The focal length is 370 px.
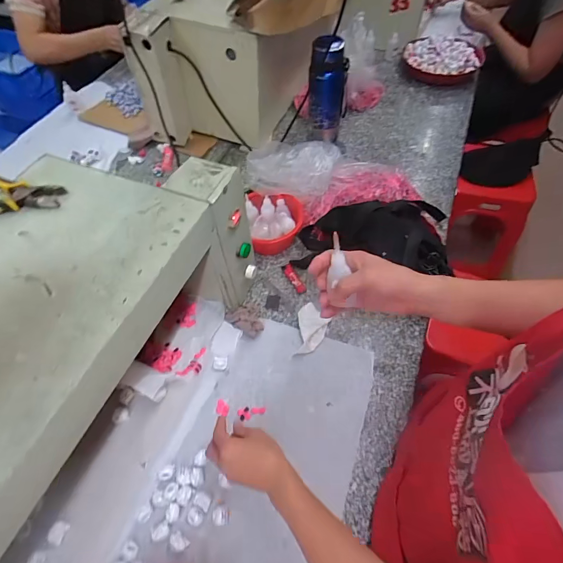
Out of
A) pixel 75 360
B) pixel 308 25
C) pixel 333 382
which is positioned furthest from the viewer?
pixel 308 25

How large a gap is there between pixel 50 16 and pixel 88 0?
162 mm

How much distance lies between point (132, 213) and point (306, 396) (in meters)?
0.404

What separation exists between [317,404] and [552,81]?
4.516 feet

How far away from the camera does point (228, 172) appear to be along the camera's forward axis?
527 mm

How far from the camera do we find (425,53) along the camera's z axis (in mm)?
1130

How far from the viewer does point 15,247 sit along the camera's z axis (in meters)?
0.460

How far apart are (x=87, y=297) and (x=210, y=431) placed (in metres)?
0.313

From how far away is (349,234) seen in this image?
69.8 centimetres

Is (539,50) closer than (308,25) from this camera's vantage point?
No

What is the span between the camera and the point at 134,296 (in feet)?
1.356

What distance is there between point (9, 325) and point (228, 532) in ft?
1.283

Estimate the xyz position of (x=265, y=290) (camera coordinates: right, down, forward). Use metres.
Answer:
(-0.033, 0.019, 0.753)

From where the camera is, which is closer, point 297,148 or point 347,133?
point 297,148

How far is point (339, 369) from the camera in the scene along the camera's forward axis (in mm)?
656

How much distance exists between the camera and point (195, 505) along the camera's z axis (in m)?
0.540

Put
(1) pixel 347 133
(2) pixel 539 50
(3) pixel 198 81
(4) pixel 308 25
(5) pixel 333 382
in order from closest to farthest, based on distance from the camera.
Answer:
1. (5) pixel 333 382
2. (4) pixel 308 25
3. (3) pixel 198 81
4. (1) pixel 347 133
5. (2) pixel 539 50

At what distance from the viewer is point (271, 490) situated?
0.417 meters

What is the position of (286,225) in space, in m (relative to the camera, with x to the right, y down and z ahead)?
(0.010, -0.118, 0.766)

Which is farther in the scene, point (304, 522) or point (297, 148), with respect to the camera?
point (297, 148)

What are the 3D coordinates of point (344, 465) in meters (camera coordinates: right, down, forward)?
(0.099, 0.288, 0.573)

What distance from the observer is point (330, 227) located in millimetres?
732

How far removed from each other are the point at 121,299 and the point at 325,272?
241 mm
